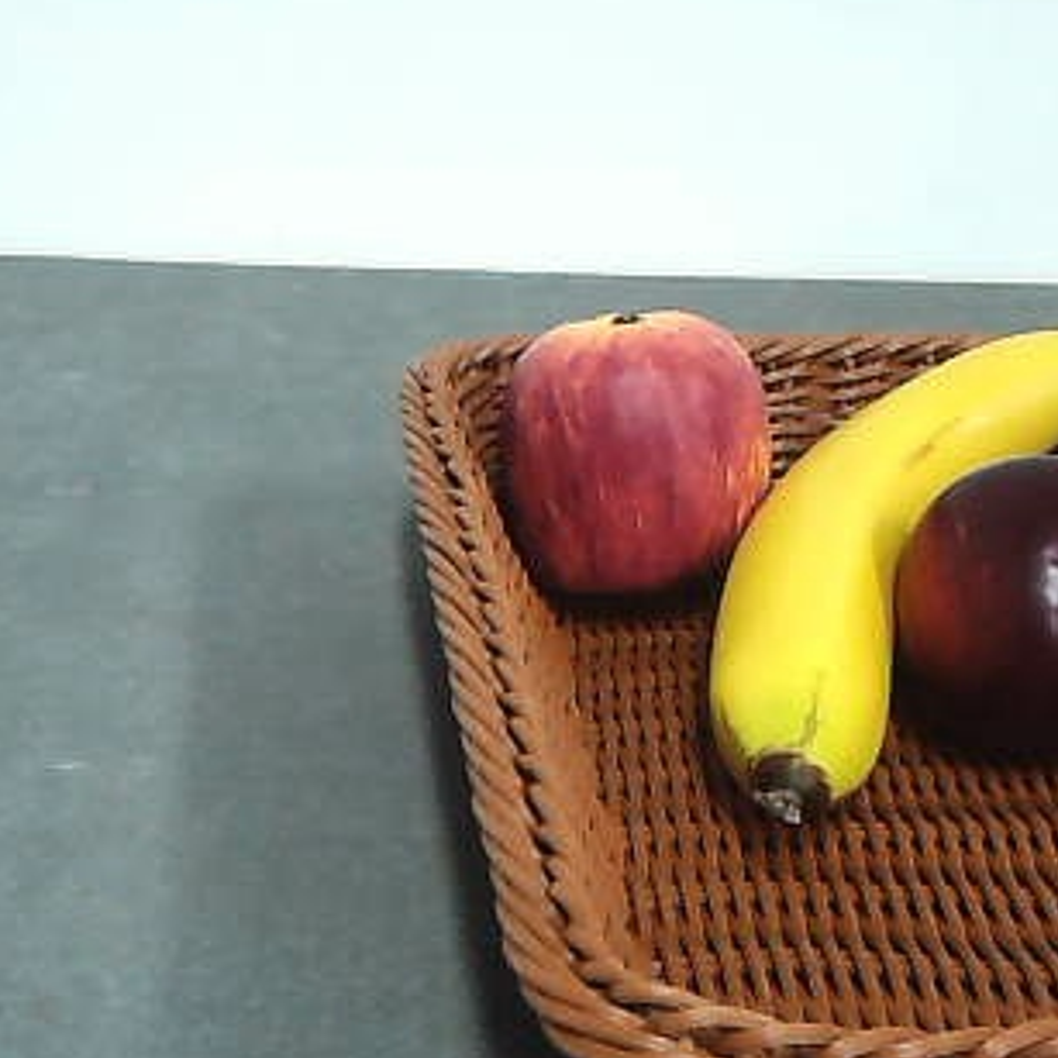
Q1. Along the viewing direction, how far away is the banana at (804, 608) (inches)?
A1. 13.5 in

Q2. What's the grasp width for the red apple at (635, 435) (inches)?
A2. 2.5 in

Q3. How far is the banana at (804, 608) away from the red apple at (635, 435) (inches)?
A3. 2.6 in

